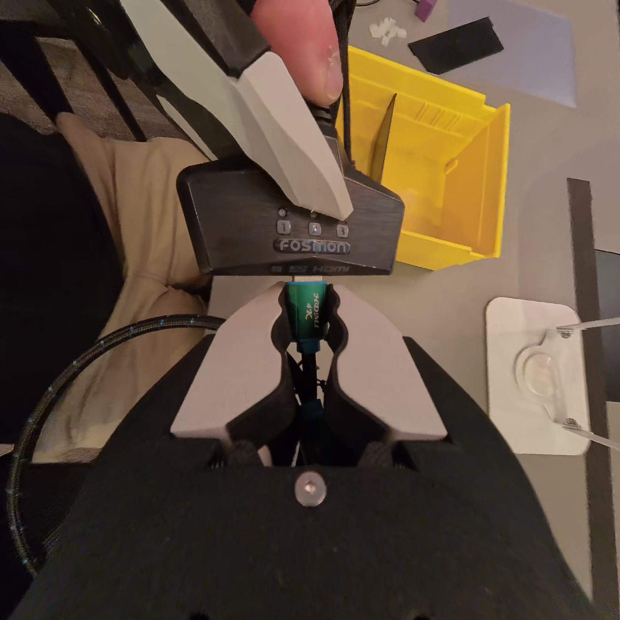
Depth-wise, of point (255, 69) and the black switch at (290, 221), the nearer is point (255, 69).
Looking through the camera, point (294, 253) is about 10.8 cm away.
The photo places point (45, 165) at a depth of 25.5 cm.
From point (255, 69) to point (403, 13) it is 65.4 cm.
The z-distance from the camera to point (602, 73) is 53.3 cm.
Point (403, 13) is farther from the camera than point (0, 245) by 27.4 cm.
